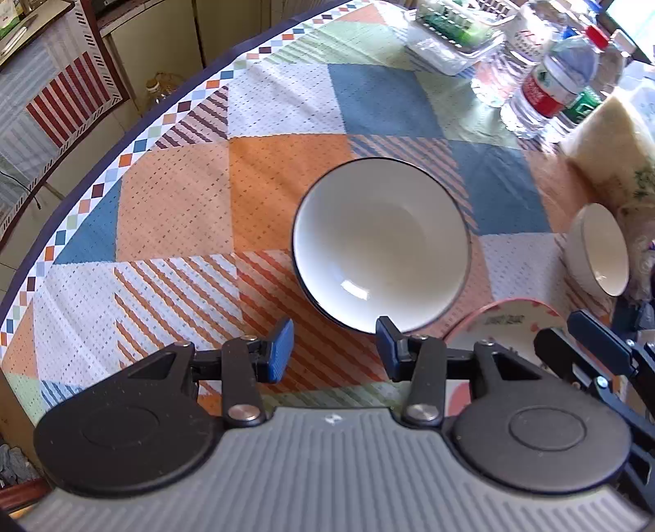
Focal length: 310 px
**What distance separates the plastic basket at pixel column 450, row 37 from the camera? In cm, please.**
30.8

**Need the farther of the point at column 90, row 330 and the point at column 156, row 68 from the camera.**
point at column 156, row 68

**Work out which of the point at column 241, row 135 and the point at column 344, row 253 is closer to the camera.**
point at column 344, row 253

**Determine whether the point at column 388, row 167 is located at a distance greater than 30 centimeters from the camera.**
no

**The point at column 388, row 167 from the plastic basket at pixel column 450, row 37, distance? In cm, please.**
28.2

**So is the point at column 462, row 125 further from the camera than 20 centimeters, would you say?**
yes

